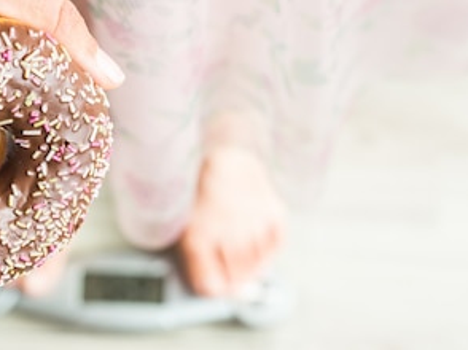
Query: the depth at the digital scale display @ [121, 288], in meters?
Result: Maybe 1.399 m.
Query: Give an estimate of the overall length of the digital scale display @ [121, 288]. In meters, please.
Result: Probably 0.072 m.
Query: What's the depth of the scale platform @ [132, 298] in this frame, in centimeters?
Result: It's 139.4 cm away.
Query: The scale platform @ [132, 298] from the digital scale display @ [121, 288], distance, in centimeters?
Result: Looks like 1.4 cm.
